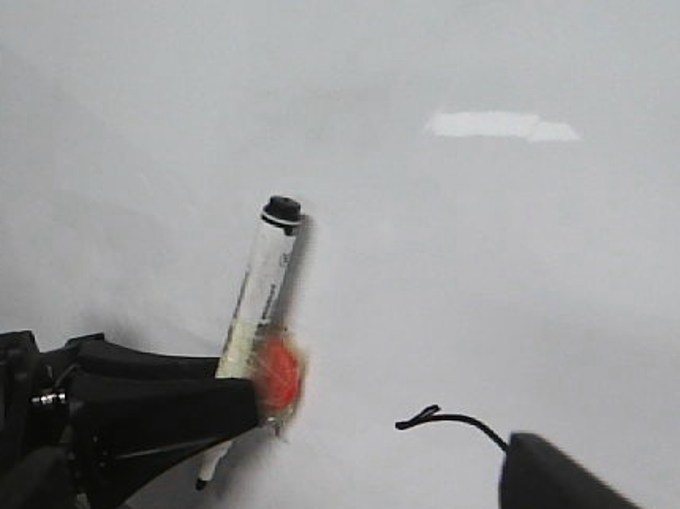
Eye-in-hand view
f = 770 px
1. Checking: how far is pixel [21, 508] from my camera right now?
9.0 cm
2. Which of these two is further from the camera: pixel [258, 460], pixel [51, 419]?
Pixel [258, 460]
3. Estimate the camera's range to pixel [220, 258].
35.3 cm
4. How far into the scene is pixel [362, 71], counting from the camera?
28.9 cm
5. Determine whether pixel [620, 82] is positioned at a distance of less than 40 cm from the camera. (yes/no)
Yes
6. How far is pixel [258, 460] away from pixel [407, 405]?
9.5 cm
